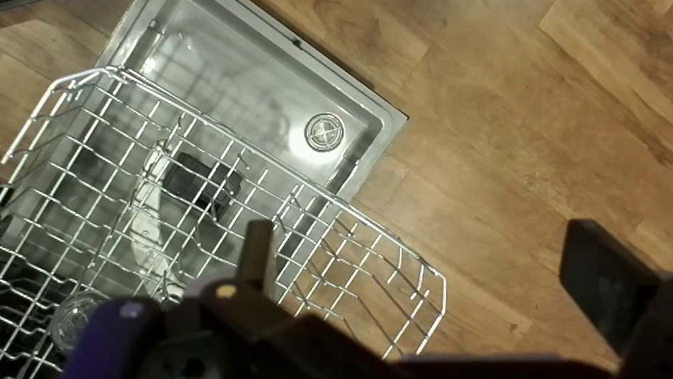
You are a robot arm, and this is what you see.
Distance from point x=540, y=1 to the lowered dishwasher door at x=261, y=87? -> around 0.82 meters
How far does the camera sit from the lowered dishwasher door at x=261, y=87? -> around 1.10 meters
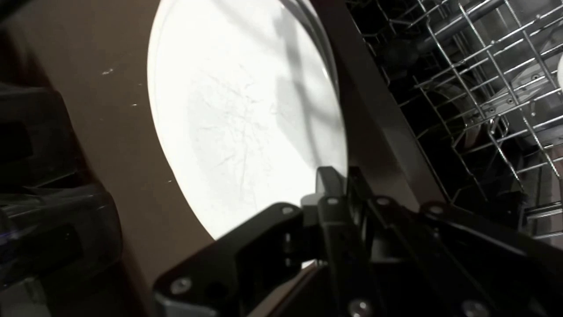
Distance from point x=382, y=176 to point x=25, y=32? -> around 0.63 meters
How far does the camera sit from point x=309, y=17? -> around 0.17 meters
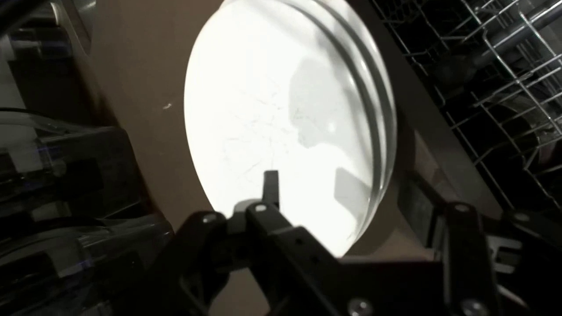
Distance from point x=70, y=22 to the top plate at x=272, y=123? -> around 0.63 meters
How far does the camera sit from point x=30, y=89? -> around 0.66 meters
